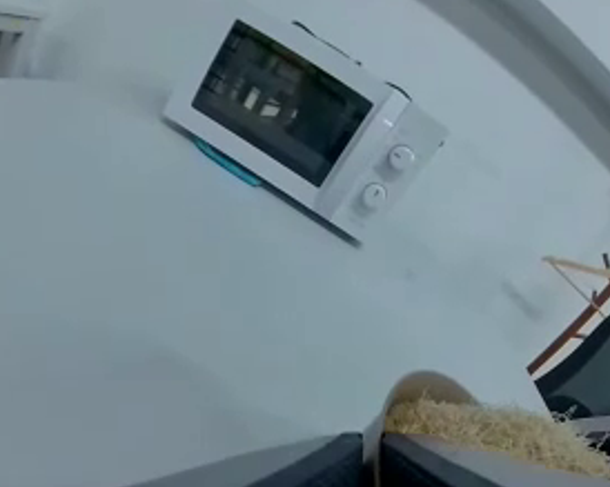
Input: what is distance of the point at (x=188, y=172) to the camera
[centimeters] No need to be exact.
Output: That's 48 cm.
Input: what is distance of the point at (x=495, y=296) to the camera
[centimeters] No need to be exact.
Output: That's 104 cm.
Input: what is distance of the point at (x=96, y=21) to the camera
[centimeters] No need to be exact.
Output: That's 99 cm.
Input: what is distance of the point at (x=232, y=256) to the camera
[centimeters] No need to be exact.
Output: That's 36 cm.
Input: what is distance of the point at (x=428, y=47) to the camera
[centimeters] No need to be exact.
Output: That's 85 cm.
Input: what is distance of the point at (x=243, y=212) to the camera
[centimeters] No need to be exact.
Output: That's 47 cm.
